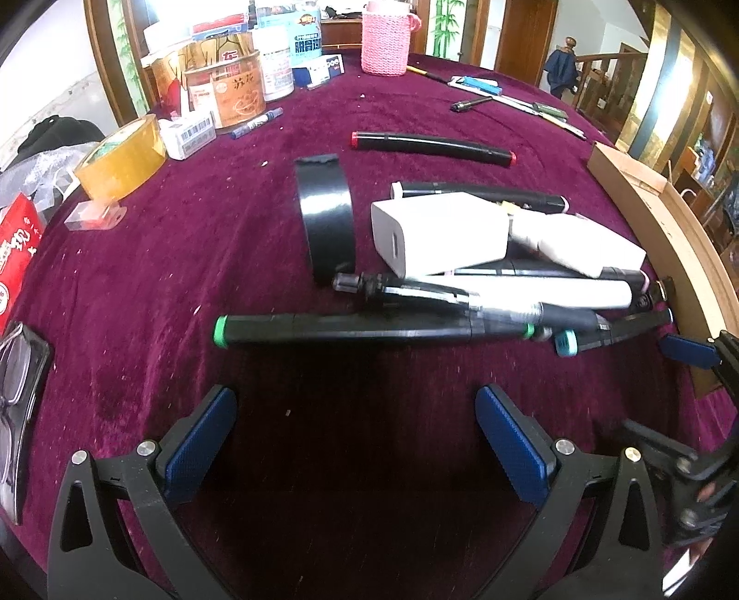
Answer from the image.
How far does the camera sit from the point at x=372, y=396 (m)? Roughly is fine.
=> 0.11 m
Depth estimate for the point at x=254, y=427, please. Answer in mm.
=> 104 mm
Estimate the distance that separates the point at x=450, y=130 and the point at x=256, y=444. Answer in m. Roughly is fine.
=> 0.31 m
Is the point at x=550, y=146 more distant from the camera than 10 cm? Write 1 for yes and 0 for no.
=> 1
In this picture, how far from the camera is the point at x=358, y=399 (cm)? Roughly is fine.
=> 11 cm
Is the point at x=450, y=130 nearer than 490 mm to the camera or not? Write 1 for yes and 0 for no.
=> 1
